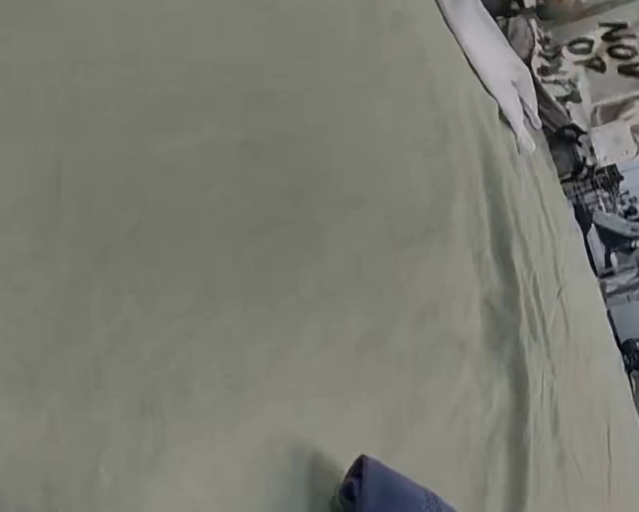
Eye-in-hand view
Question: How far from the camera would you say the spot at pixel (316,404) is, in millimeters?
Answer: 109

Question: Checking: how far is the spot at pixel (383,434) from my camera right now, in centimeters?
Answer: 12.3

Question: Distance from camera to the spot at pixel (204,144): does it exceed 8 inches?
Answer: No

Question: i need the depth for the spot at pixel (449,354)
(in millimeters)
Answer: 175

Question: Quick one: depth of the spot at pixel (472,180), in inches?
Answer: 11.6

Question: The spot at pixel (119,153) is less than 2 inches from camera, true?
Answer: No

